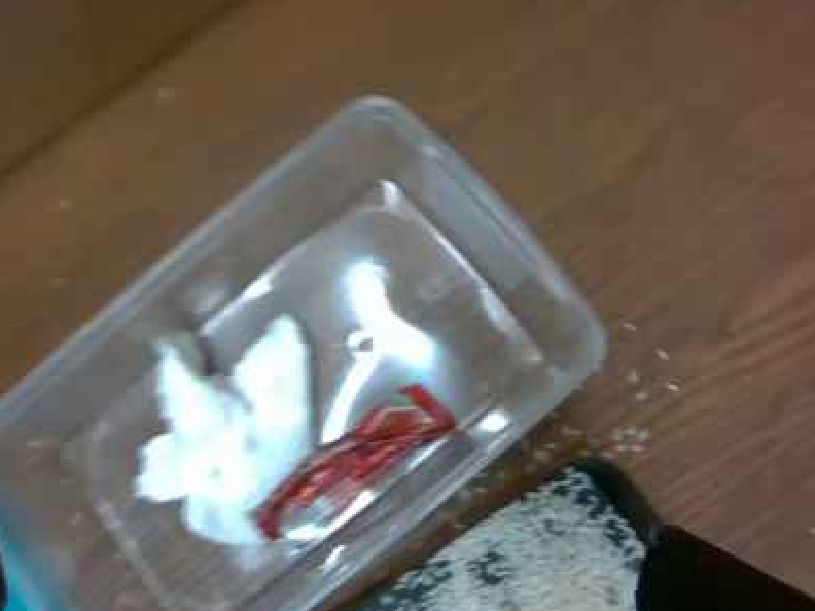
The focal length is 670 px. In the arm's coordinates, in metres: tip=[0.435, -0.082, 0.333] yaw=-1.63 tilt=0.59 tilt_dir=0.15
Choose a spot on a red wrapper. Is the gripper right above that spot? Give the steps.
Red wrapper: at (402, 424)
Going straight down, the gripper lands at: (393, 449)
Gap right in the image ≈ 0.006 m
Gap up in the image ≈ 0.015 m
Image right, in the arm's axes = (cos(yaw), sin(yaw)) = (cos(-1.63), sin(-1.63)) = (-0.059, -0.998)
Image up, in the arm's axes = (-sin(yaw), cos(yaw)) = (0.998, -0.059)
Move = gap right × image right + gap up × image up = 0.006 × (-0.059, -0.998) + 0.015 × (0.998, -0.059) = (0.015, -0.007) m
Goal = tip + move = (0.435, -0.082) + (0.015, -0.007) = (0.450, -0.089) m
Distance to move = √(0.015² + (-0.007)²) = 0.017 m
Lined up (within 0.02 m)? 0.017 < 0.02, so yes
